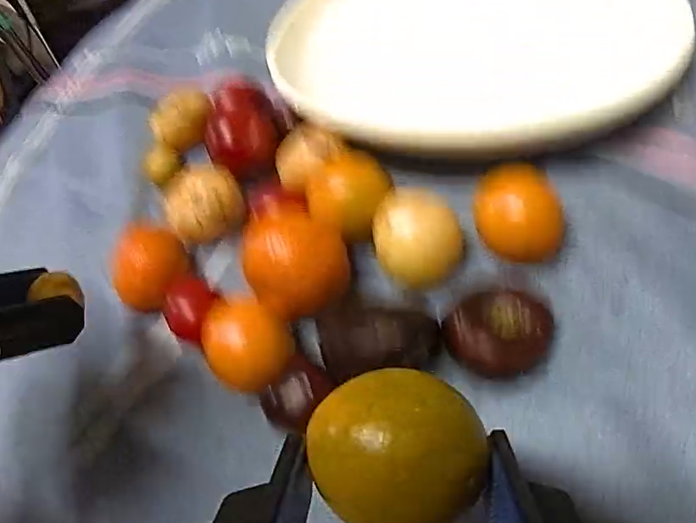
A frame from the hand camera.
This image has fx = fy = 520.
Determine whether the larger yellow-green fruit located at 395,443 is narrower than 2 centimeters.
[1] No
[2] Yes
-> 1
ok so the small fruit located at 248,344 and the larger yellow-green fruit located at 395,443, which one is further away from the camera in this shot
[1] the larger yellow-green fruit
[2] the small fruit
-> 2
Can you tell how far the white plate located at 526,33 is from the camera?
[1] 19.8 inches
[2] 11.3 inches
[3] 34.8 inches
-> 2
